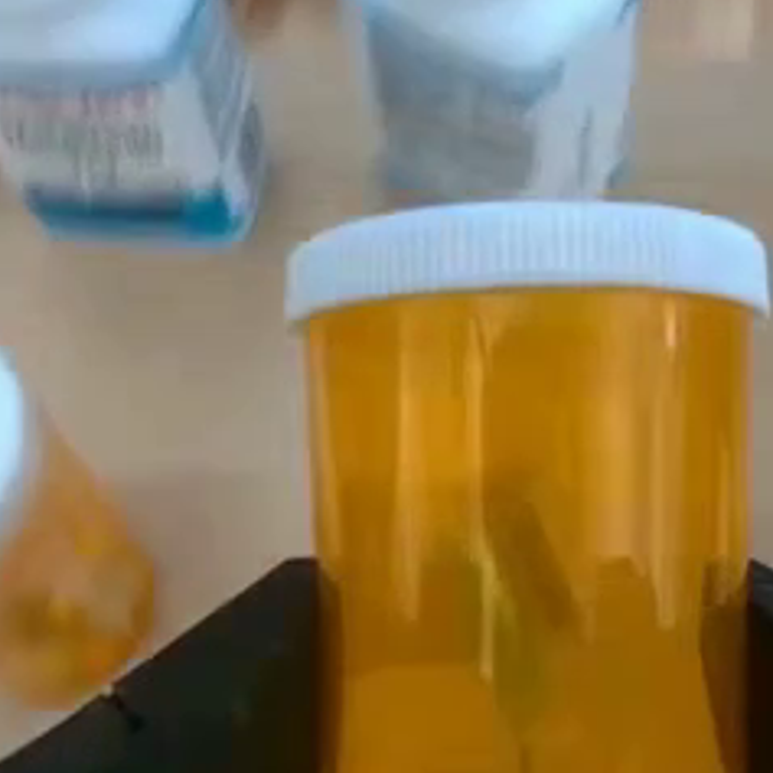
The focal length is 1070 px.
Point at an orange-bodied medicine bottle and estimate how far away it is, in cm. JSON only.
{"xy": [523, 327], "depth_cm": 8.6}
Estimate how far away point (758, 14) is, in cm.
44.5
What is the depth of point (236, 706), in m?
0.073
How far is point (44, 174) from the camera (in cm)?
21.2
